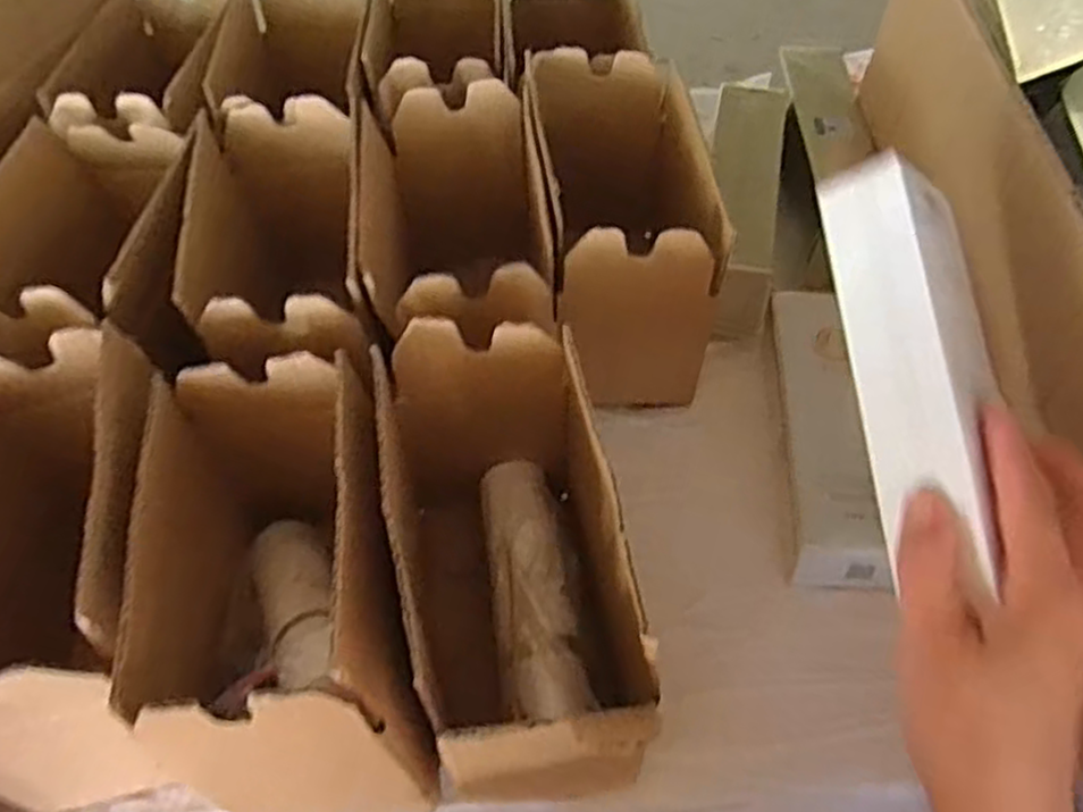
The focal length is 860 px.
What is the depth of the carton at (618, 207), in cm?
59.8
